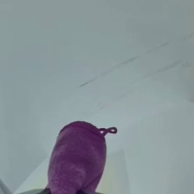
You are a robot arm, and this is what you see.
| distance from camera to the cloth @ (71, 192) | 8.3 cm |
| distance from camera to the spot at (23, 170) | 80.3 cm |
| distance from camera to the spot at (105, 55) | 73.6 cm |
| distance from camera to the spot at (142, 107) | 73.1 cm |
| distance from camera to the spot at (144, 105) | 72.9 cm |
